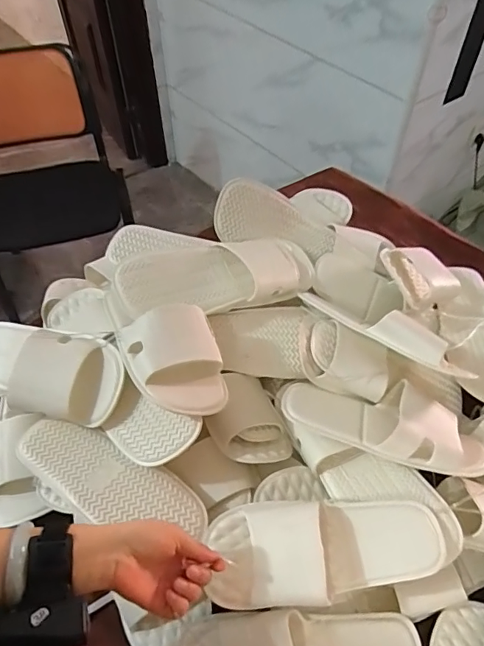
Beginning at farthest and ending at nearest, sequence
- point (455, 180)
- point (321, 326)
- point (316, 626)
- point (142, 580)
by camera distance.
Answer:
point (455, 180) > point (321, 326) > point (316, 626) > point (142, 580)

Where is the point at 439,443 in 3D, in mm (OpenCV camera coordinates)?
(246, 150, 571)

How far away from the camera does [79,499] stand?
0.54 metres

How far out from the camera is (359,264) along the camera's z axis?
793 mm

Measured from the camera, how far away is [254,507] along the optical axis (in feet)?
1.77

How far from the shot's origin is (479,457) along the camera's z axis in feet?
1.89

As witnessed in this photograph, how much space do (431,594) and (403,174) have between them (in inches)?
52.80

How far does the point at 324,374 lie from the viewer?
2.053 ft

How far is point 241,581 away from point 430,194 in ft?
5.25

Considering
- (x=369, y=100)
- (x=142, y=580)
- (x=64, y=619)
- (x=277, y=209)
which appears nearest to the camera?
(x=64, y=619)

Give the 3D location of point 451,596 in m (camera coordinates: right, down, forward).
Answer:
(0.249, 0.324, 0.527)

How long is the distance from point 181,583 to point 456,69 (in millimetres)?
1495

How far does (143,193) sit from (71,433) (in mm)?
1995

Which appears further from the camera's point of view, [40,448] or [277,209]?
[277,209]

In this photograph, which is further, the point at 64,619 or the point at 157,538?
the point at 157,538

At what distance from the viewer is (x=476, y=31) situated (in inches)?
52.34

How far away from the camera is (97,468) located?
567 mm

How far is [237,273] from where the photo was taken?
0.69 meters

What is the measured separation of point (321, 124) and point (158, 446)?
144.2cm

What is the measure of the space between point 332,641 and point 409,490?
196 mm

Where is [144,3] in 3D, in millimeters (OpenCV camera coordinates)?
(-411, -1339, 2119)

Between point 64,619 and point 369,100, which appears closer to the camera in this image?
point 64,619

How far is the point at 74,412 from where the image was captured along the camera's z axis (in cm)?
59.2
